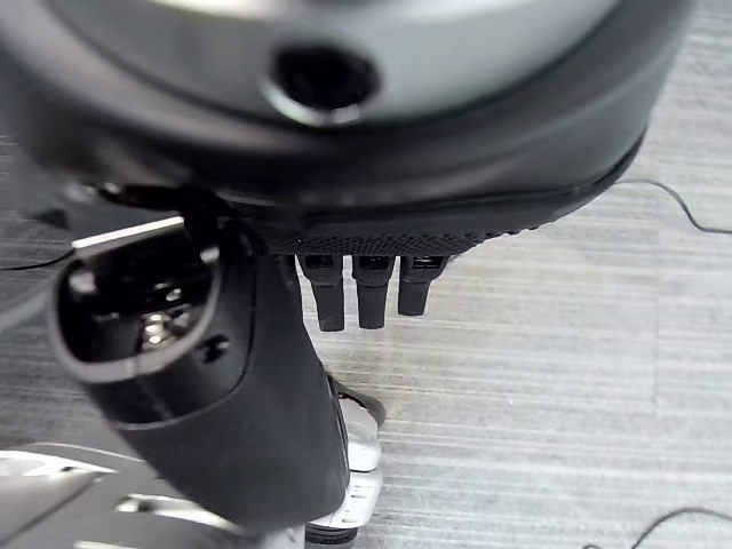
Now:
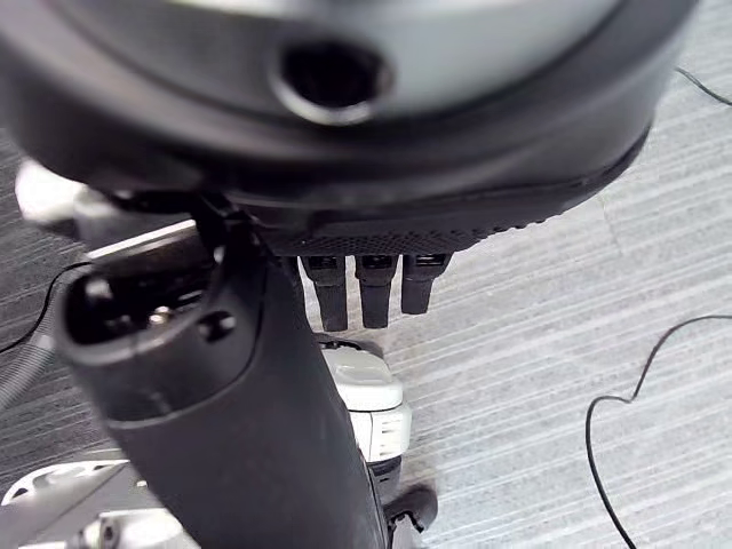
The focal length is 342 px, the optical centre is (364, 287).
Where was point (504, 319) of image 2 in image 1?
[515, 432]
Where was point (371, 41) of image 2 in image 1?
moved
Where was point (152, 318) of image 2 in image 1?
moved
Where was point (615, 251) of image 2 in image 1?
[650, 409]
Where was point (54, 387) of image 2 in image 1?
hidden
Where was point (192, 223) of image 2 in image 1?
moved
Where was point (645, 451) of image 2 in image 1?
out of view
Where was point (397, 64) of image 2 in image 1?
moved
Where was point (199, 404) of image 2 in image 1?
on the gripper
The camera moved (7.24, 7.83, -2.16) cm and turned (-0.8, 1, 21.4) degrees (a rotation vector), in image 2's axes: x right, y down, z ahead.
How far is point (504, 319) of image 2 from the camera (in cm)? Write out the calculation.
Same point in image 1: (515, 432)
Lens distortion: small
Corrected for the turn = (515, 432) rotated by (0.8, -1, -21.4) degrees = (548, 362)
Shift in x = 548 - 504 = 44 px
Pixels from centre = 548 - 364 = 184 px
Depth = (focal length * move right - pixels from centre * move ahead) / shift = (342 * 7.24 - 184 * (-2.16)) / 44 = (2476.08 - (-397.44)) / 44 = 2873.52 / 44 = 65.3 cm
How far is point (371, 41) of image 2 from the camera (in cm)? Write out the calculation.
Same point in image 1: it moved, so can't triangulate
Depth ~ 4.3 cm
